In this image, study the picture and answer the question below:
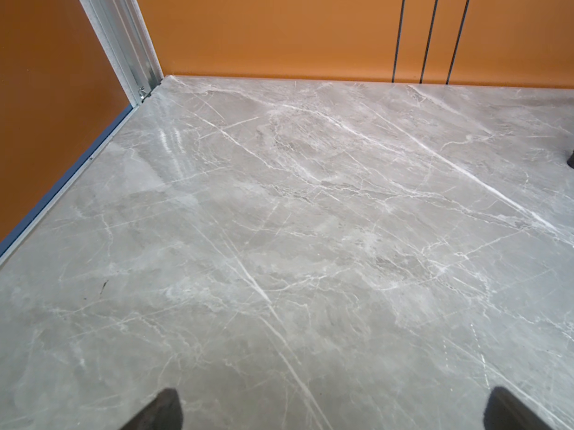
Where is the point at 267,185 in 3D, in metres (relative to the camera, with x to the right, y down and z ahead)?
(-0.015, -0.022, 0.271)

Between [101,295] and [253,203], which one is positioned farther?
[253,203]

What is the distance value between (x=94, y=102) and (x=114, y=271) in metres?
0.25

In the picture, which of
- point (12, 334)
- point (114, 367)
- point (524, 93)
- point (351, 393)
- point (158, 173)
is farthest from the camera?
point (524, 93)

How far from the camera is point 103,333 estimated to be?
19.9 centimetres

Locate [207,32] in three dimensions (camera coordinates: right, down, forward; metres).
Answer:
(-0.097, -0.217, 0.431)

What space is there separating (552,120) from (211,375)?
15.12 inches

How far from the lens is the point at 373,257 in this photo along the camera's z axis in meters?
0.21

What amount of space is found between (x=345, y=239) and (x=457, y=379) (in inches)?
4.26

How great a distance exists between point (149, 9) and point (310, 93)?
0.746ft

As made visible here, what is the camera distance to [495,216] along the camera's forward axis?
220 millimetres

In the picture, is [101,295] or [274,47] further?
[274,47]

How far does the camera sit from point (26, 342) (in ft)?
0.67

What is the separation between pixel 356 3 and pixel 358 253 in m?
0.30

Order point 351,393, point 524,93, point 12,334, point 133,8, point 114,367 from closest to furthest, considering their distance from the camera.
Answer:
point 351,393, point 114,367, point 12,334, point 524,93, point 133,8

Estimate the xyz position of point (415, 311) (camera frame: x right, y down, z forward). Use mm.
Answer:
(79, 56, 180)

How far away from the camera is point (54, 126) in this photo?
0.35 metres

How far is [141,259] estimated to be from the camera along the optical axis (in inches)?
9.19

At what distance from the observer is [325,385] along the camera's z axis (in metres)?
0.16

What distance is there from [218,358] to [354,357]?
76 mm

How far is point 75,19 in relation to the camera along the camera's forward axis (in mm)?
382

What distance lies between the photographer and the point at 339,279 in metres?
0.20
